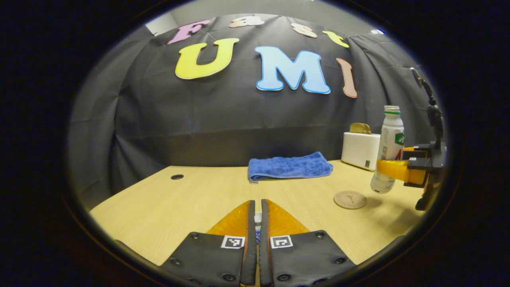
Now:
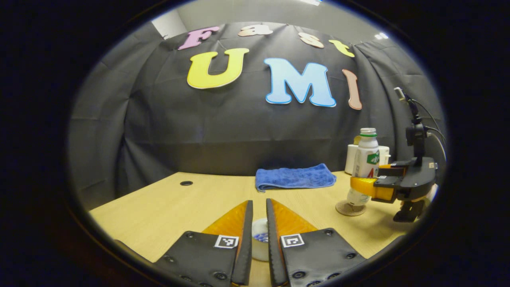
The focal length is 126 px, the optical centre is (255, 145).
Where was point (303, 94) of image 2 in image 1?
[296, 80]
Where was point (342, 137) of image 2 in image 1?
[338, 125]
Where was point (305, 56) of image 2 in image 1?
[298, 44]
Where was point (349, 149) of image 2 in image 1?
[345, 137]
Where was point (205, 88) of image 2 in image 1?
[194, 78]
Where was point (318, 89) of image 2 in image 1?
[312, 76]
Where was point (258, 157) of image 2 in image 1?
[250, 146]
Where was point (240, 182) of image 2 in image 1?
[232, 174]
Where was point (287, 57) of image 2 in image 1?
[279, 45]
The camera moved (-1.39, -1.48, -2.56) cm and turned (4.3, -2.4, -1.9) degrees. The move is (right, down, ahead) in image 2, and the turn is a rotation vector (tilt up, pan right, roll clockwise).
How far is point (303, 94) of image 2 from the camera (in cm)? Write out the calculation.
In image 1: (296, 80)
Lens distortion: too large to triangulate
Depth by eye ≈ 56.5 cm
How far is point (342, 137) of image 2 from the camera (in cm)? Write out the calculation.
In image 1: (338, 125)
Lens distortion: too large to triangulate
Depth by eye ≈ 58.7 cm
